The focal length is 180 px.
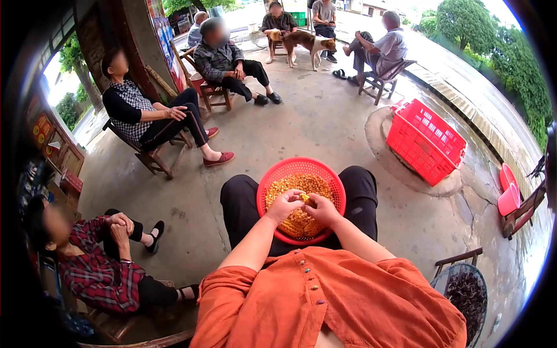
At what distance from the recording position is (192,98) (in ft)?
3.624

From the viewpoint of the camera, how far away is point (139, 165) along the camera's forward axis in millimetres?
1314

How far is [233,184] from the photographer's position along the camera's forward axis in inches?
23.34

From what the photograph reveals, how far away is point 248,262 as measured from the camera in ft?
1.267

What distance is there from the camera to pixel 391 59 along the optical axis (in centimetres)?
134.2

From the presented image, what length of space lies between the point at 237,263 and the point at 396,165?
133.9 centimetres

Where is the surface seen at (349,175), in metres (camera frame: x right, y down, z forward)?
(0.220, 0.025, 0.620)

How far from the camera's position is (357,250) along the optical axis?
41.2 centimetres

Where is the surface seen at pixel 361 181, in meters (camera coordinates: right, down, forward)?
(0.255, 0.043, 0.590)

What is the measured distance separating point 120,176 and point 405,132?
2.664 metres

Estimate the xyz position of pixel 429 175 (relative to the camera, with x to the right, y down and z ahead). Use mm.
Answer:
(1083, 48, 1061)

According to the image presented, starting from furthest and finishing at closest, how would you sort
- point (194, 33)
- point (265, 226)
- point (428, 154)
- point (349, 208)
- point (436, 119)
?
point (194, 33) > point (436, 119) > point (428, 154) > point (349, 208) > point (265, 226)

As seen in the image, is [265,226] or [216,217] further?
[216,217]

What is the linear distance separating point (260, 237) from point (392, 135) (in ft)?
4.046

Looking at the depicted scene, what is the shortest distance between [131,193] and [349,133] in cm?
203.4

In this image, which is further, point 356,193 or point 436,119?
point 436,119

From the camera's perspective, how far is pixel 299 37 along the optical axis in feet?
6.257

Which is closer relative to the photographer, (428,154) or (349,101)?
(428,154)

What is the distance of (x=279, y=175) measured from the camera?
682 mm

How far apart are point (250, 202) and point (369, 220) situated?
0.396 m

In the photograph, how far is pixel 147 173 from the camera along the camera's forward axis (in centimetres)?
124.8

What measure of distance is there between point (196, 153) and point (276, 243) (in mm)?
1180

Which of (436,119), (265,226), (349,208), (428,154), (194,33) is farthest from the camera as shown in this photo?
(194,33)
